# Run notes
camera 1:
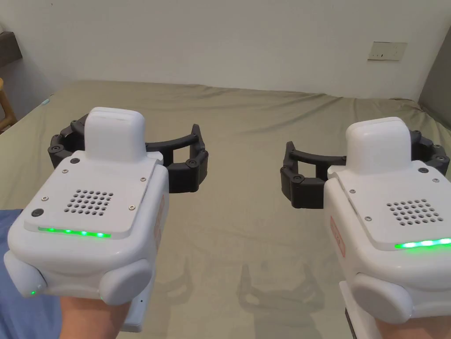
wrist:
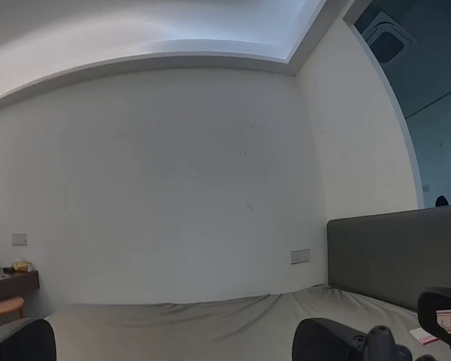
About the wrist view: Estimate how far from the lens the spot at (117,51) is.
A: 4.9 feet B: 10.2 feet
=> A
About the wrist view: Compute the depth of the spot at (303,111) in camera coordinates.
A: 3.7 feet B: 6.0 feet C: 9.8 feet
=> B
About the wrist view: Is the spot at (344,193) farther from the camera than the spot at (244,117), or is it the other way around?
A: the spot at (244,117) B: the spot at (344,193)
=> A
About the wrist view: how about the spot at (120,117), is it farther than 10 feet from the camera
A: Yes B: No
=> B
